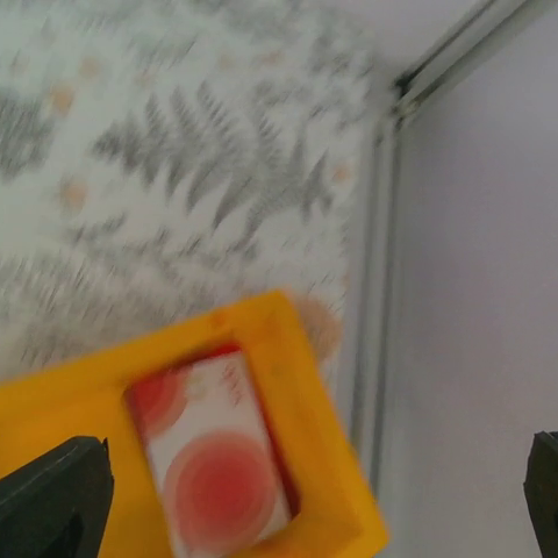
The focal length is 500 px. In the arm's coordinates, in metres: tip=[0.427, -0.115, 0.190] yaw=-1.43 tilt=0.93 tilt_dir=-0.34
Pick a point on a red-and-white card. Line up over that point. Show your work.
Red-and-white card: pixel (213, 470)
Spot straight below the gripper: (147, 463)
Offset right in the image ≈ 0.030 m
Offset up in the image ≈ -0.003 m
Image right, in the arm's axes = (cos(yaw), sin(yaw)) = (cos(-1.43), sin(-1.43)) = (0.140, -0.990)
Image up, in the arm's axes = (-sin(yaw), cos(yaw)) = (0.990, 0.140)
Move = offset right × image right + offset up × image up = 0.030 × (0.140, -0.990) + (-0.003) × (0.990, 0.140) = (0.001, -0.030) m
New position = tip + move = (0.427, -0.115) + (0.001, -0.030) = (0.428, -0.145) m
Length of the move = √(0.001² + (-0.030)²) = 0.030 m
Lined up to begin with (within 0.02 m)? 0.030 ≥ 0.02, so no
